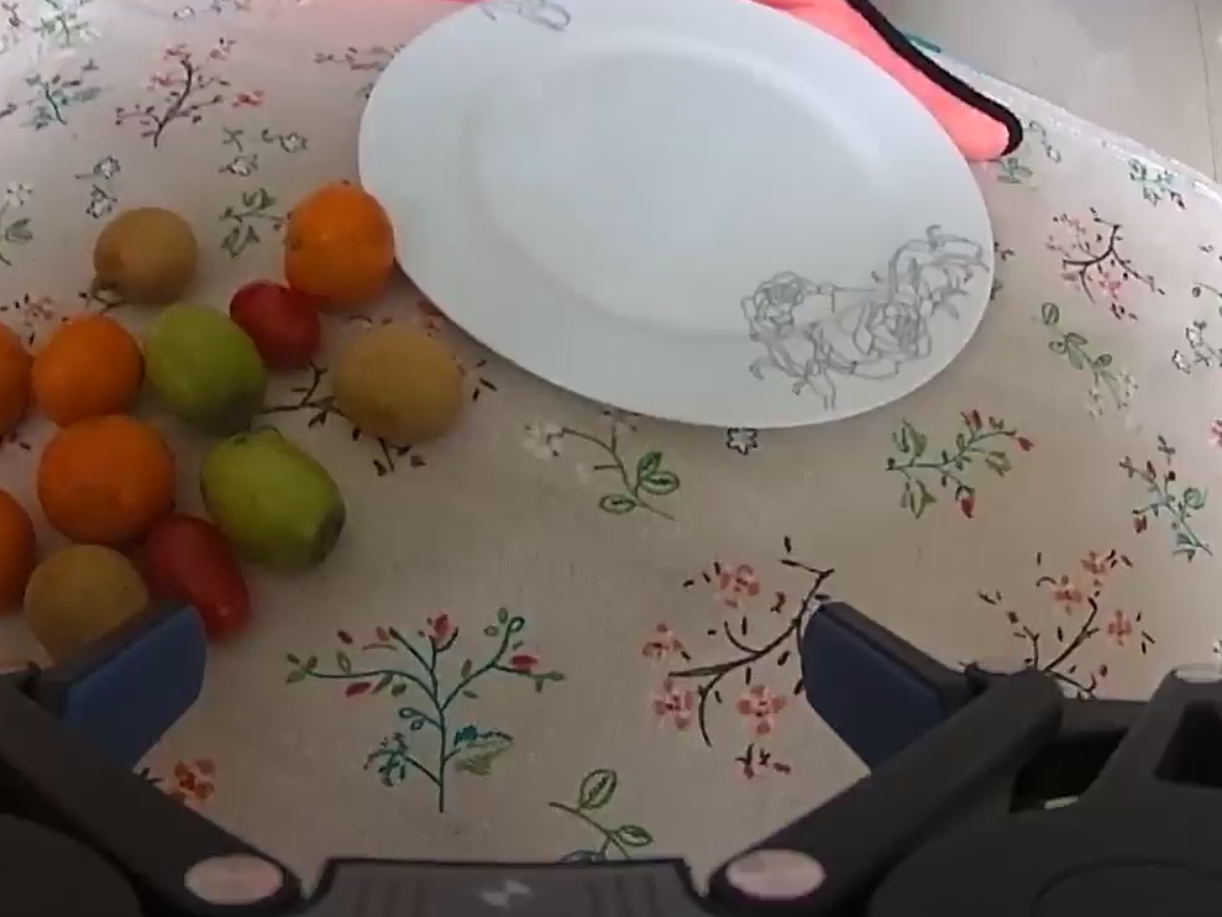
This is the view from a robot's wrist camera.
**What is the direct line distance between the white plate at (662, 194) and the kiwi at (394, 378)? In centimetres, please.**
11.6cm

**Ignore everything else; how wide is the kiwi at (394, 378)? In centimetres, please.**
3.2cm

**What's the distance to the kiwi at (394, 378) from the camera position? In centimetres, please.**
21.5cm

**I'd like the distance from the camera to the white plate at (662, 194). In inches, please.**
11.0in

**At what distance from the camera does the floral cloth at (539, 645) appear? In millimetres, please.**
201mm

